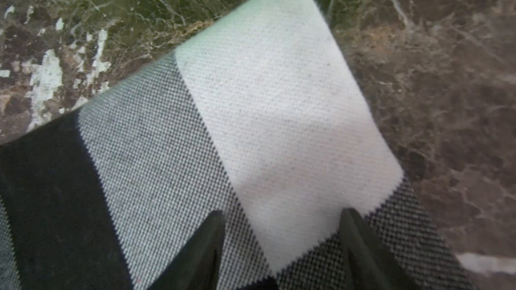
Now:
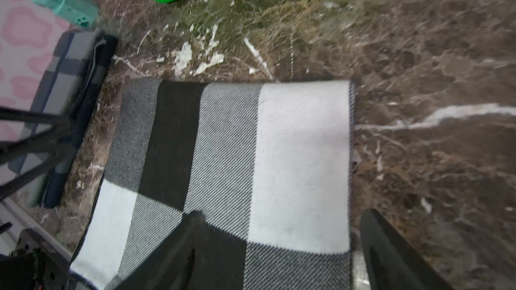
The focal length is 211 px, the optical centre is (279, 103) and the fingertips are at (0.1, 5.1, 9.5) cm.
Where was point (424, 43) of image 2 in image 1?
[440, 145]
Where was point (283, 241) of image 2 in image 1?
out of view
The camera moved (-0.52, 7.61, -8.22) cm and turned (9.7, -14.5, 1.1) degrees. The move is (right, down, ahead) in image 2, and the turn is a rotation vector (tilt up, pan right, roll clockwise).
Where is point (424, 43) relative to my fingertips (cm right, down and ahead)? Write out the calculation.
Match in image 1: (440, 145)
Lens distortion: small
With the camera's turn undone = (440, 145) rotated by (-9.7, 14.5, -1.1) degrees = (564, 198)
Parallax in y = 198 − 43 = 155 px
Pixels from centre = 198 − 103 = 95 px
Depth = (focal length × move down − pixels from centre × move ahead) ÷ parallax = (211 × 7.61 − 95 × (-8.22)) ÷ 155 = (1605.71 − (-780.9)) ÷ 155 = 2386.61 ÷ 155 = 15.4 cm
Right of the camera ≈ 10.6 cm
Down from the camera ≈ -4.1 cm
From the fingertips = (right, down, depth) − fingertips = (10.6, -4.1, 15.4) − (0.1, 5.1, 9.5) = (10.5, -9.2, 5.9) cm
Between the fingers? no
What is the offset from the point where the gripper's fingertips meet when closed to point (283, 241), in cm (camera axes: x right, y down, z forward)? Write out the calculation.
Match in image 1: out of view, so can't triangulate
Estimated depth ≈ 15.5 cm
Right of the camera ≈ 0.3 cm
Down from the camera ≈ 9.5 cm
From the fingertips = (right, down, depth) − fingertips = (0.3, 9.5, 15.5) − (0.1, 5.1, 9.5) = (0.2, 4.4, 6.0) cm
Between the fingers? no
